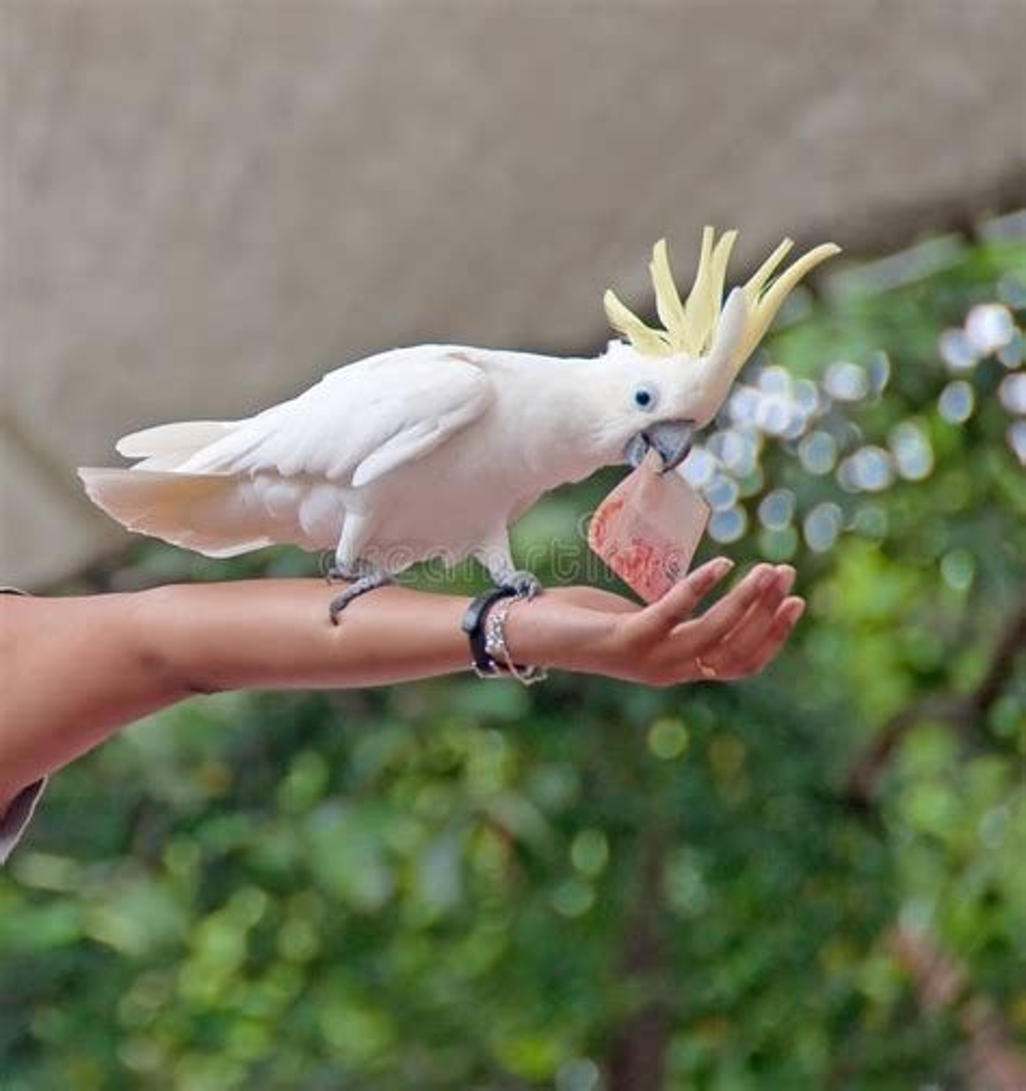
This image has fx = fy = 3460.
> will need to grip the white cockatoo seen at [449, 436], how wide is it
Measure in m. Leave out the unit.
0.14
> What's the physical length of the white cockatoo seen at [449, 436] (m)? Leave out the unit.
0.43
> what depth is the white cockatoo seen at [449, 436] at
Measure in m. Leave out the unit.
1.95
